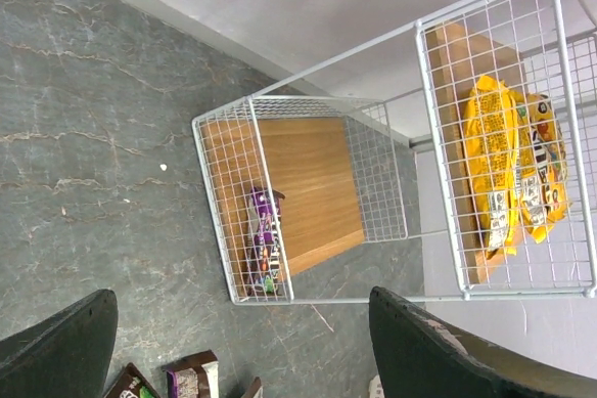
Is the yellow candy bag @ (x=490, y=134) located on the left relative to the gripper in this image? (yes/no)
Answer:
no
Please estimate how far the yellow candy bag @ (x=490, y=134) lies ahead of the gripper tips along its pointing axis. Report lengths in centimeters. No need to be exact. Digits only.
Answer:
15
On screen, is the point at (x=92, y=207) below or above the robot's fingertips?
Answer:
above
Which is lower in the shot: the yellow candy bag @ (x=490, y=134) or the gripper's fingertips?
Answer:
the gripper's fingertips
